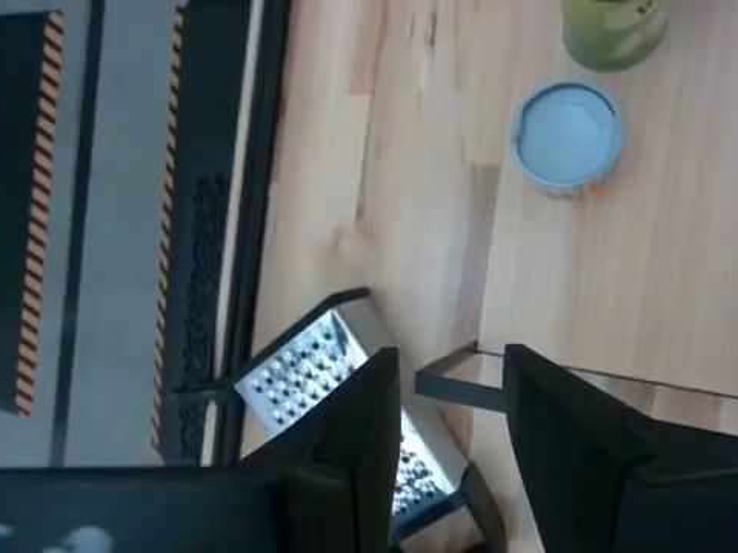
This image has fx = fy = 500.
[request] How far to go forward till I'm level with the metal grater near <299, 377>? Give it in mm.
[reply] 247 millimetres
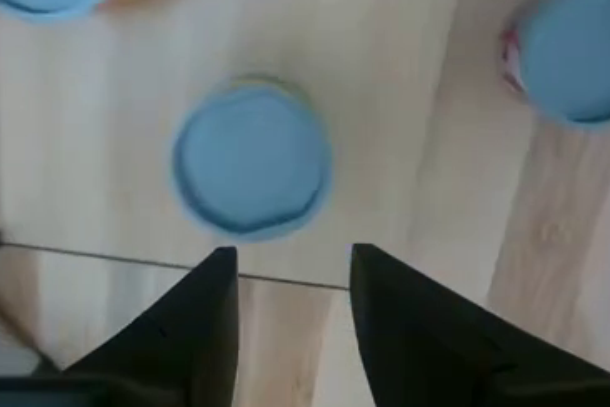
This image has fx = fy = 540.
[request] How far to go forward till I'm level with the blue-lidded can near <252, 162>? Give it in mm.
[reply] 114 millimetres
